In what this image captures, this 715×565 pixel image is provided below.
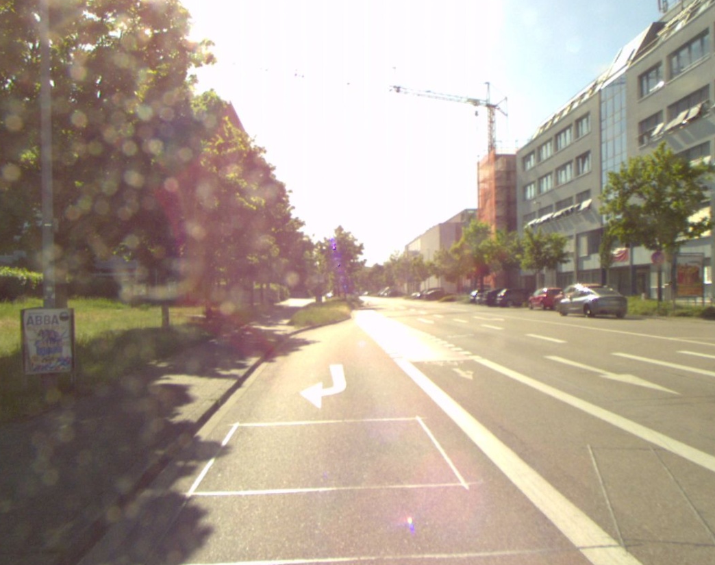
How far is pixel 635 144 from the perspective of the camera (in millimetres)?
48751

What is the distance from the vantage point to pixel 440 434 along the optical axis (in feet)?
23.2

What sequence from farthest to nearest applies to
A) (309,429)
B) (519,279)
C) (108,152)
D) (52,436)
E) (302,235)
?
(519,279)
(302,235)
(108,152)
(309,429)
(52,436)

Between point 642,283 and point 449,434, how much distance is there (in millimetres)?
51599

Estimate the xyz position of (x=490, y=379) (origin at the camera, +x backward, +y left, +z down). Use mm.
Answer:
(-11098, -2383, 1733)

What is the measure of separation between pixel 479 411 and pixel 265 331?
1646 cm

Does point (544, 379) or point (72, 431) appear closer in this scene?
point (72, 431)

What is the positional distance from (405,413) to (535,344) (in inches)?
379

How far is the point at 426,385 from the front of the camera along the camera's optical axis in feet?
34.4

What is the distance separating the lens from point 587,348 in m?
15.5

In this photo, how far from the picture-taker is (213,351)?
16108mm

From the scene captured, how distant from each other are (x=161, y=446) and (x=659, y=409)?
6.13 m

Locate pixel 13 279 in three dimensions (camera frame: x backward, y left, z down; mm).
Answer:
(-40624, 22523, -163)

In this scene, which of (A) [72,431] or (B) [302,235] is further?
(B) [302,235]

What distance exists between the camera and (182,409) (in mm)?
8287

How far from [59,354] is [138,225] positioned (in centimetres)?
465

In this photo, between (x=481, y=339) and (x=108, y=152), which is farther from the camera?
(x=481, y=339)

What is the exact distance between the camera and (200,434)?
7214mm

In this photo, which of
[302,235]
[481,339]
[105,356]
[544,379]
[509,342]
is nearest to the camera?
[544,379]

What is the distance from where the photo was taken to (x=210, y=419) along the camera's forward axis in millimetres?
7939

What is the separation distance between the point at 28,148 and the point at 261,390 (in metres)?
5.39

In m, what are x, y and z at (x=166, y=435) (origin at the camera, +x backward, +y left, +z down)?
(-6.86, 2.13, 1.71)

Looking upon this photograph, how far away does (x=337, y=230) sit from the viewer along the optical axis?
2489 inches
